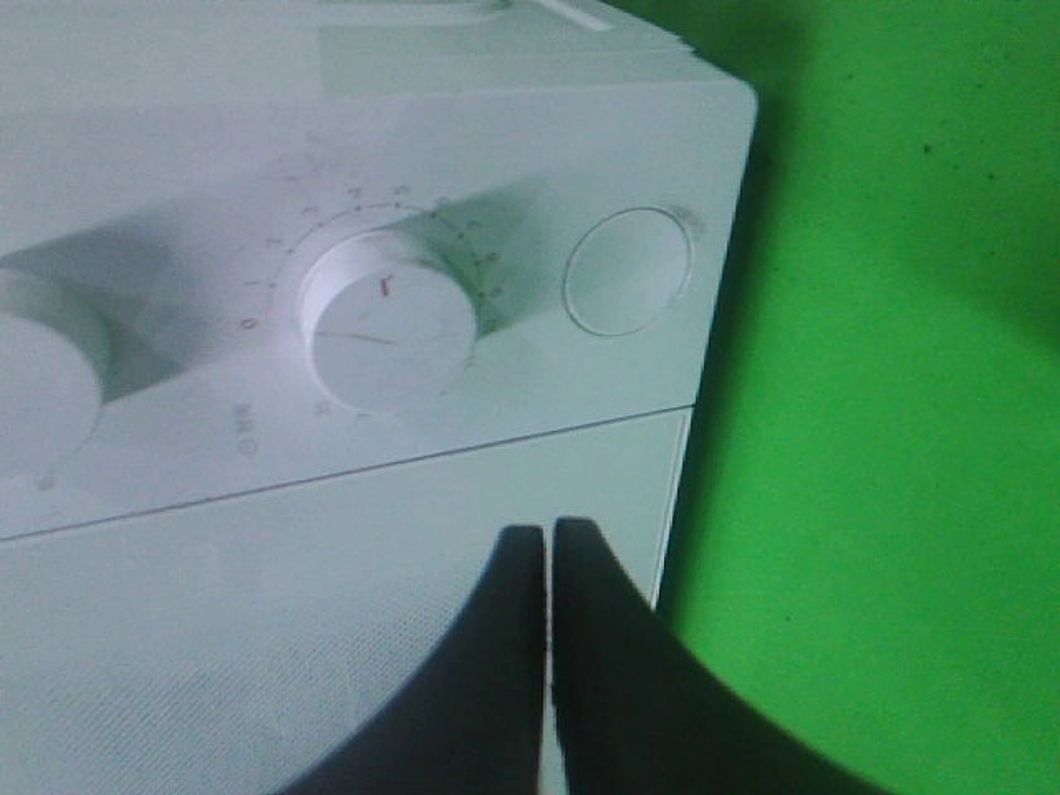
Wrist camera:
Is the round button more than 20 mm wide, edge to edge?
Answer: yep
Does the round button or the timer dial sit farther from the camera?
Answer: It's the round button.
